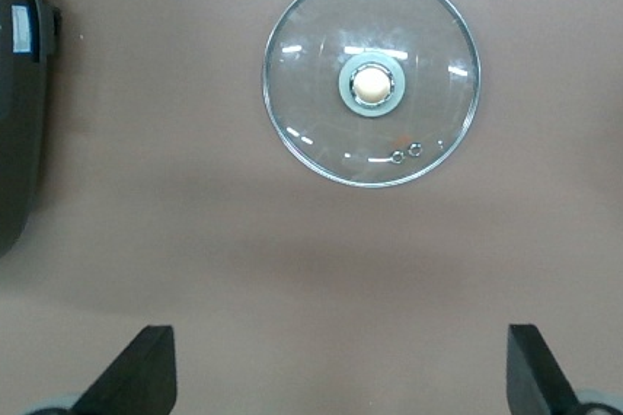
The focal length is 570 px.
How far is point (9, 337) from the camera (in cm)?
66.3
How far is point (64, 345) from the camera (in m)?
0.67
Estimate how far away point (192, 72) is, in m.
0.62
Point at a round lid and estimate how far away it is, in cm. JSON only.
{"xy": [371, 67], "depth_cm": 61.0}
